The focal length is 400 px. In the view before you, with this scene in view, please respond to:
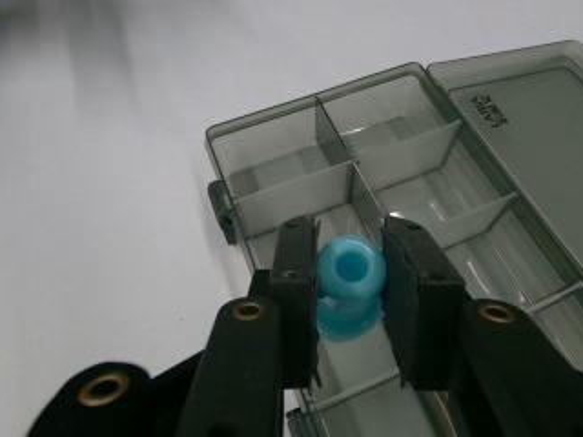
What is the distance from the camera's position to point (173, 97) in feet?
0.94

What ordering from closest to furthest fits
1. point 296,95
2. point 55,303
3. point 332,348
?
point 332,348, point 55,303, point 296,95

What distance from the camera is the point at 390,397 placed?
0.603ft

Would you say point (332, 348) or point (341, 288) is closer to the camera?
point (341, 288)

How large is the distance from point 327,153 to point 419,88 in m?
0.07

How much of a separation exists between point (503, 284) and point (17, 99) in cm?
34.5

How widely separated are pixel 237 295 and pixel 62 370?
93 mm

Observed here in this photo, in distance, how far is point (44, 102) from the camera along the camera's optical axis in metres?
0.29

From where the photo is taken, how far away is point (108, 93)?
29.1 cm

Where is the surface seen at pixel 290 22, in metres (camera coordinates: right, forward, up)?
(0.000, 0.316, 0.157)

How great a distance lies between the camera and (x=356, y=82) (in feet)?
0.73

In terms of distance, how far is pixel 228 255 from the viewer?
0.23m

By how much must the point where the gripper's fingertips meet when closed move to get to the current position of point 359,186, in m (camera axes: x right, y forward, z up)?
(0.021, 0.090, 0.023)

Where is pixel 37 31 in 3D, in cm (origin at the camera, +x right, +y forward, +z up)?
(-20.5, 32.8, 15.1)

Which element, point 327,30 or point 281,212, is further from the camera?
point 327,30

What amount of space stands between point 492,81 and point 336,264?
0.23 metres

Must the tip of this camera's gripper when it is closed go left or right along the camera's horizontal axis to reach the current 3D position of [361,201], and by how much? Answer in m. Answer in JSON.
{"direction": "right", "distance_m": 0.024}

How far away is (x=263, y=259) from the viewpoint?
22.1 centimetres

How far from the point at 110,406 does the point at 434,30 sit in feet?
1.09

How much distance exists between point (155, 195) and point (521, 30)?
29.7 cm

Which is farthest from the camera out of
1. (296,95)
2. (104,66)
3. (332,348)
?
(104,66)

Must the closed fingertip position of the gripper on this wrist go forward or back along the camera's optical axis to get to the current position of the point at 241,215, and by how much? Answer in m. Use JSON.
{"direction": "forward", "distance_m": 0.081}

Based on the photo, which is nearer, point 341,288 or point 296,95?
point 341,288

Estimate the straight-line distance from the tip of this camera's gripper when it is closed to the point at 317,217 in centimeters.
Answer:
12.0

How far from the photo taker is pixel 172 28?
321 millimetres

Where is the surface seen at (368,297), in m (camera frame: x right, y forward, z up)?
(0.017, 0.084, -0.017)

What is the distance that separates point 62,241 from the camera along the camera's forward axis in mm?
237
